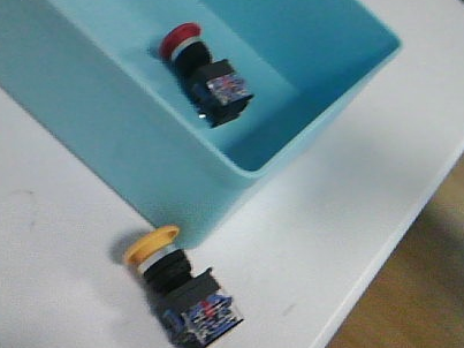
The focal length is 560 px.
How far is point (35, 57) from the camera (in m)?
0.346
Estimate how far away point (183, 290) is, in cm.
33.9
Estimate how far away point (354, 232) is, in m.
0.484
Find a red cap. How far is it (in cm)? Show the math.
Location: (190, 29)
Opposite edges: (159, 53), (196, 23)
Span in the image = √((196 - 159)² + (53 - 23)²) = 48 px
Real span ≈ 4.0 cm
Distance = focal length · real span / span in the image = 560 · 4.0 / 48 = 46.7 cm
